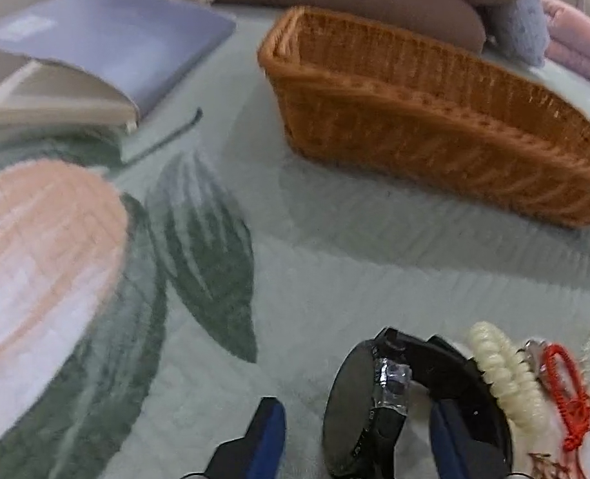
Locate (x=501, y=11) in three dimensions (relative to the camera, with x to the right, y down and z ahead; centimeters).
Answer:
(35.6, -45.0, 58.7)

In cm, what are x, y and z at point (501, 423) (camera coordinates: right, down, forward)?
(7.0, 6.2, 11.3)

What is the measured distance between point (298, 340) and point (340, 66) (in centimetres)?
25.9

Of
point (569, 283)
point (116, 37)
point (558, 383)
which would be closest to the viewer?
point (558, 383)

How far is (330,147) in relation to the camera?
8.88 inches

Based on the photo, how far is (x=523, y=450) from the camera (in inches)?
5.00

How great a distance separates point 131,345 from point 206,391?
0.115ft

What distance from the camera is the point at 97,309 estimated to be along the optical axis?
0.15 m

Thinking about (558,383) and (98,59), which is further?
(98,59)

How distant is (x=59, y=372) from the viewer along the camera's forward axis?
126 millimetres

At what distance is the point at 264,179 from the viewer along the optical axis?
0.22 m

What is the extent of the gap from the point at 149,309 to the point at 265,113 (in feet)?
0.57

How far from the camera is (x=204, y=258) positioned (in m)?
0.17

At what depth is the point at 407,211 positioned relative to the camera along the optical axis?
223 millimetres

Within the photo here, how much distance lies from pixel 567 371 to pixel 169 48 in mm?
370

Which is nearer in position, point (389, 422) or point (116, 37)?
point (389, 422)

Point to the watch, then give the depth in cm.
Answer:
(369, 431), 9.5 cm

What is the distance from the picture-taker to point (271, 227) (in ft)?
0.64
